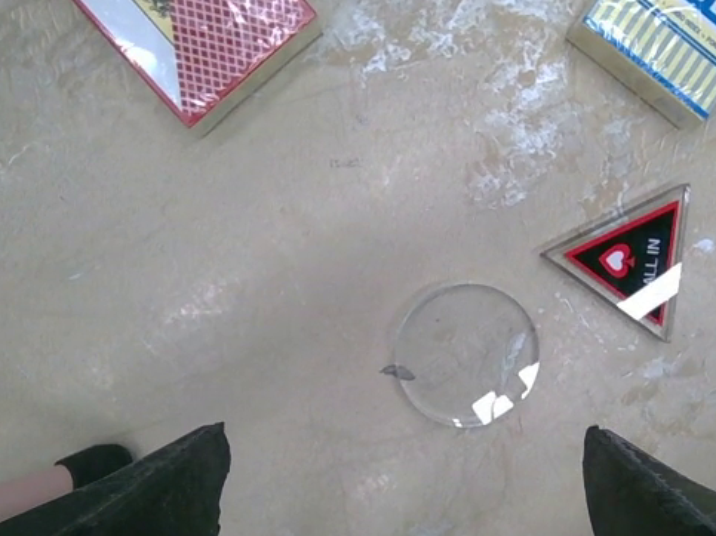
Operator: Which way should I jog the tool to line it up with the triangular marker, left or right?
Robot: right
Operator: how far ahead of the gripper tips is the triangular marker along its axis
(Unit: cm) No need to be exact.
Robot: 13
